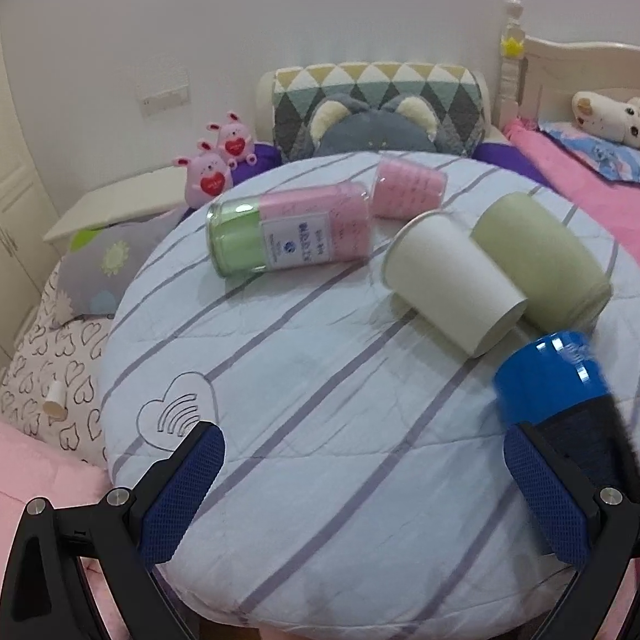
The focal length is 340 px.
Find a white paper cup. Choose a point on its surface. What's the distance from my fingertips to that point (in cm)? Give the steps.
Where the fingertips would meet: pixel (361, 414), depth ~ 13.1 cm
White paper cup: pixel (432, 265), depth ~ 21.2 cm
Ahead = object depth - fingertip depth = 21.2 - 13.1 = 8.1 cm
Right of the fingertips ~ 4.5 cm
Down from the fingertips ~ -7.3 cm
Straight-line distance = sqrt(ahead**2 + right**2 + down**2) = sqrt(8.1**2 + 4.5**2 + (-7.3)**2) = 11.8 cm
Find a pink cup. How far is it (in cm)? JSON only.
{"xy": [407, 191], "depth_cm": 30.1}
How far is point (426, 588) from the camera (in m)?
0.133
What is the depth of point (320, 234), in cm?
25.7
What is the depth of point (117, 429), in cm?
19.2
